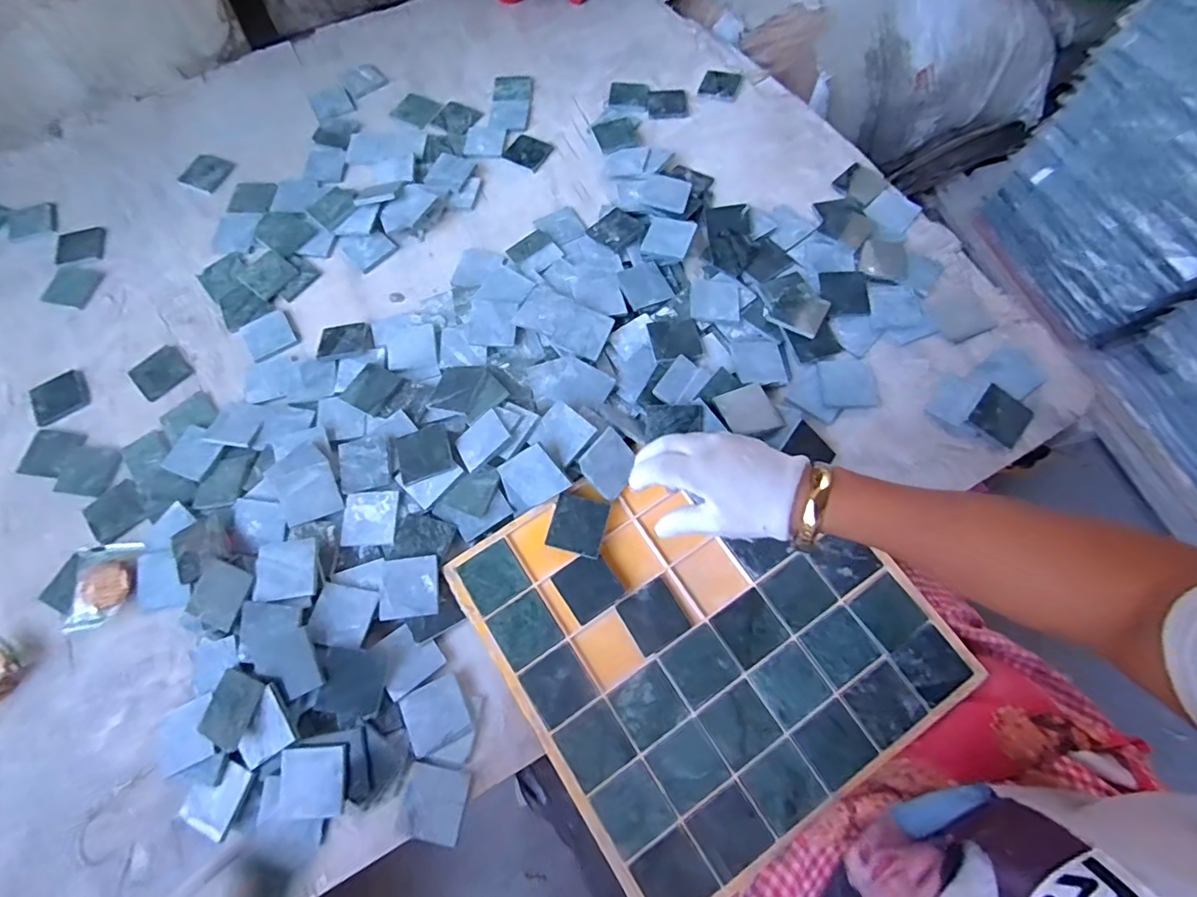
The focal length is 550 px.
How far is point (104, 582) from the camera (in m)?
0.50
